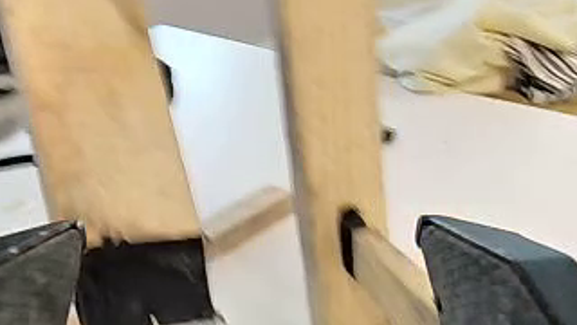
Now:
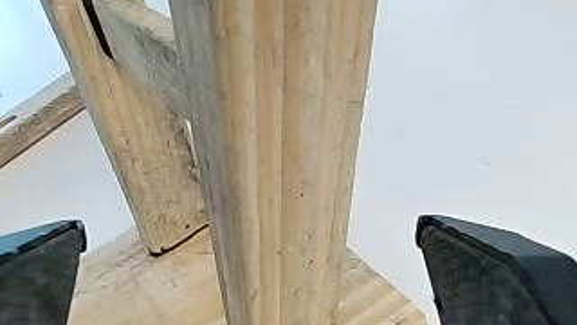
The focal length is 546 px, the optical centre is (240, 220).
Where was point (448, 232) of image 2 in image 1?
on the gripper
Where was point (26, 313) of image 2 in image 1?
on the gripper
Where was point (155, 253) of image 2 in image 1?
out of view
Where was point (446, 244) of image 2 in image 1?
on the gripper
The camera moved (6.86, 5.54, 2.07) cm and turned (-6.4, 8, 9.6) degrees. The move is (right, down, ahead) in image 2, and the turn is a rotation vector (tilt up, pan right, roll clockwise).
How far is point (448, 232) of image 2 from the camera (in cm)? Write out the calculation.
Same point in image 1: it moves with the camera, so can't triangulate
Estimated depth ≈ 9.1 cm
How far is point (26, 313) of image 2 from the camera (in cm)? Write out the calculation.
Same point in image 1: it moves with the camera, so can't triangulate
Estimated depth ≈ 7.9 cm
